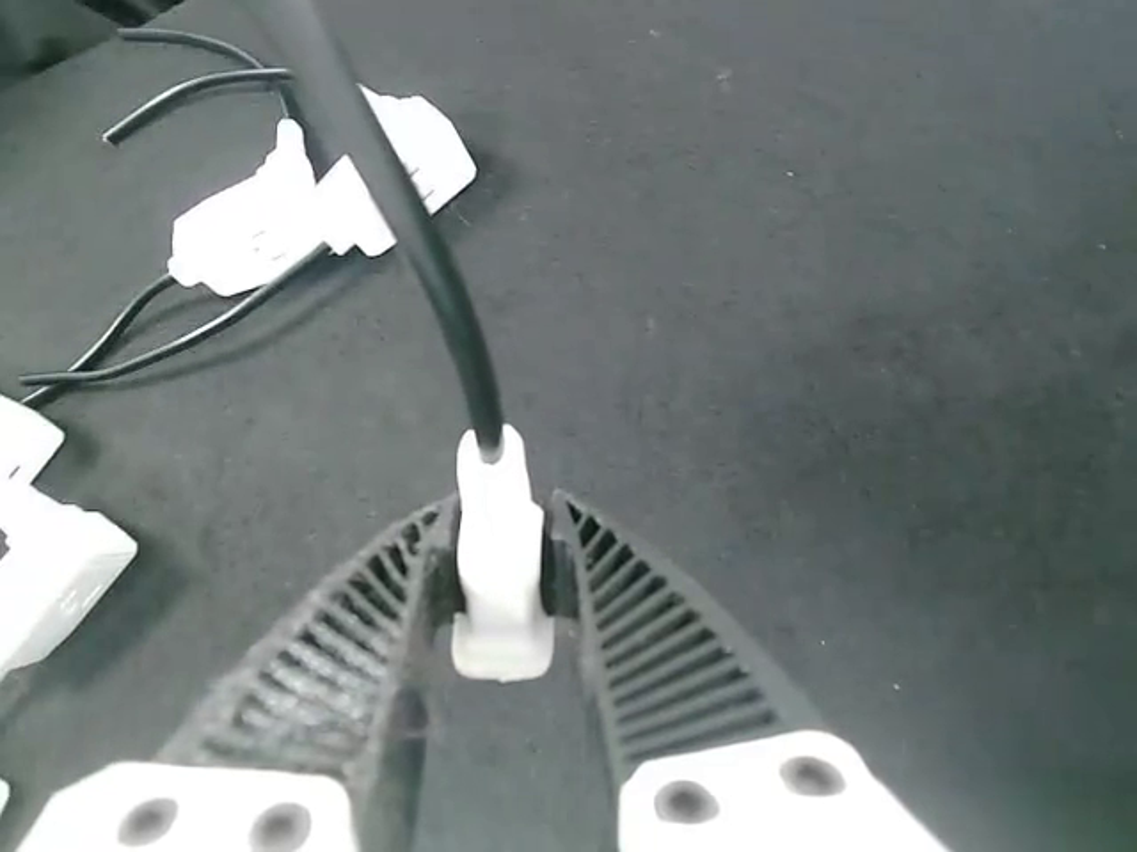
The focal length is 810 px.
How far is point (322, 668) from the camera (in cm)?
9.2
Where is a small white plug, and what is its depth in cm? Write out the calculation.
Pixel: (496, 570)
Opposite edges: (457, 553), (540, 553)
Size in the image = 540 - 457 = 83 px
Physical size ≈ 1.3 cm
Distance from the camera = focal length · physical size / size in the image = 810 · 1.3 / 83 = 12.7 cm
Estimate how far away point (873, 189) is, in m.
0.241
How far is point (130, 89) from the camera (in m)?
0.342
